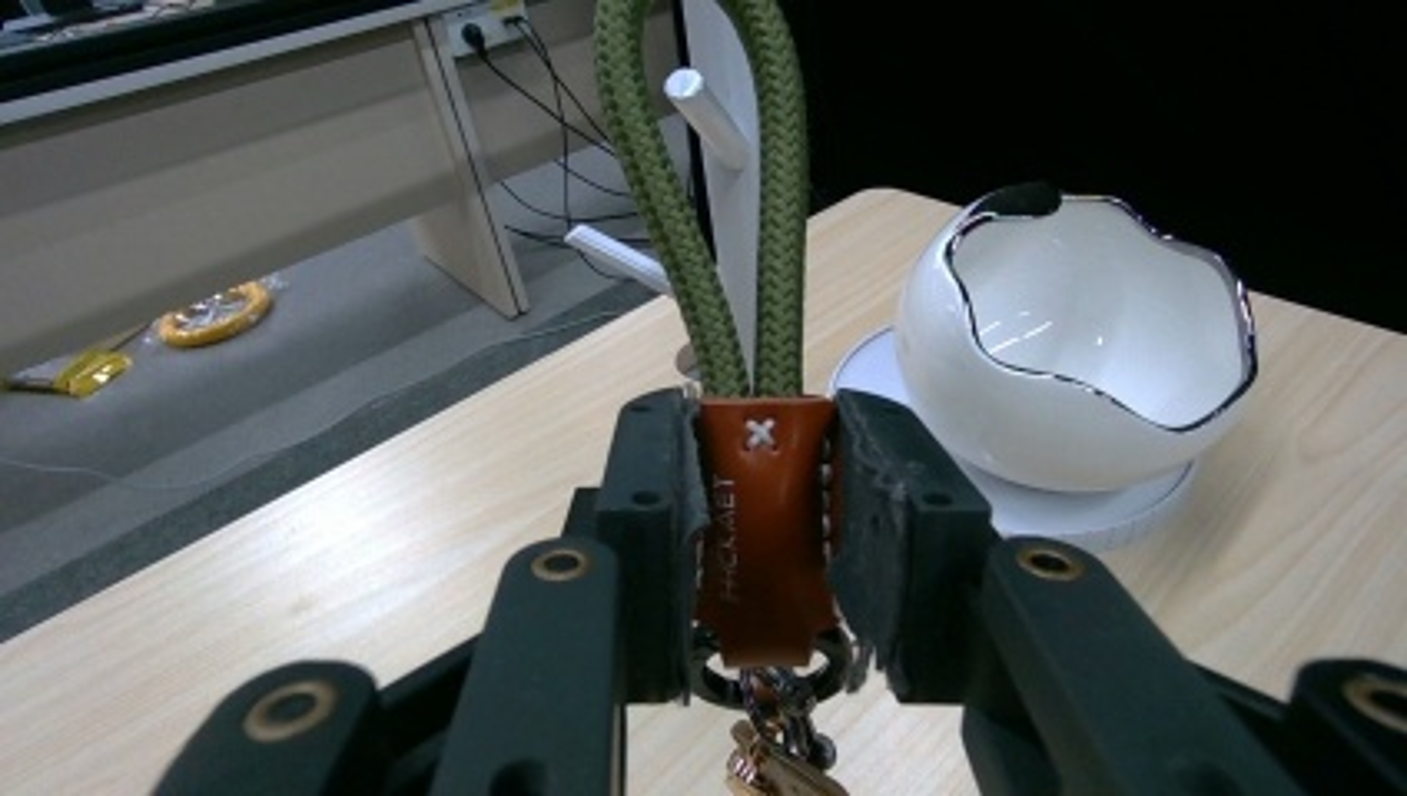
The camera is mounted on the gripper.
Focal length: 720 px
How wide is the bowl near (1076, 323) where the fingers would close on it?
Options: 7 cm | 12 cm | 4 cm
12 cm
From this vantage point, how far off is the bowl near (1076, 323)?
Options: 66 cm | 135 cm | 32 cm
32 cm
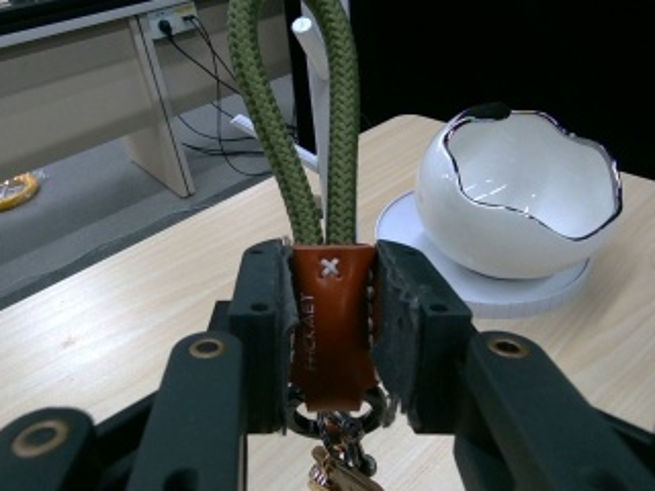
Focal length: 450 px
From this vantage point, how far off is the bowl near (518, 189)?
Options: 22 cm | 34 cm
34 cm
